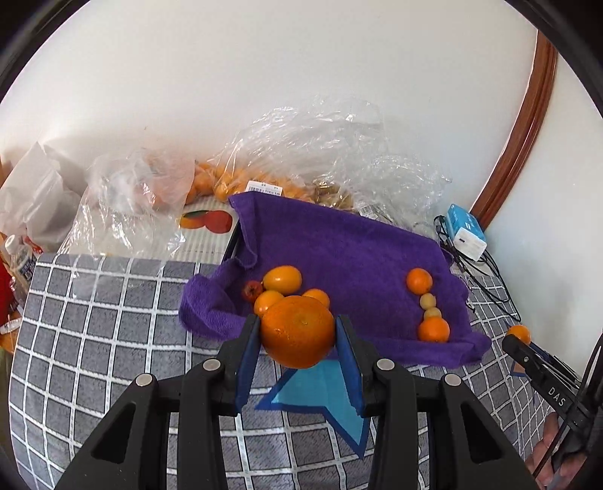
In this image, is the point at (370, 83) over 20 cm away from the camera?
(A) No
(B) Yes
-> B
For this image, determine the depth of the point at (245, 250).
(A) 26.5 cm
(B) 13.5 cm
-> A
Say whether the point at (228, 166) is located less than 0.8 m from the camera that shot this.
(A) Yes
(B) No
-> A
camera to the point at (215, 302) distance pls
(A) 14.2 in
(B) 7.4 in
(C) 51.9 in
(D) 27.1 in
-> B
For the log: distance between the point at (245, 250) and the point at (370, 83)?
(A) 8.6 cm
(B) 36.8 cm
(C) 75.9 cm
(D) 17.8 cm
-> B
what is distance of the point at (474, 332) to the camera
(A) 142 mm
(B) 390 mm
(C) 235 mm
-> C
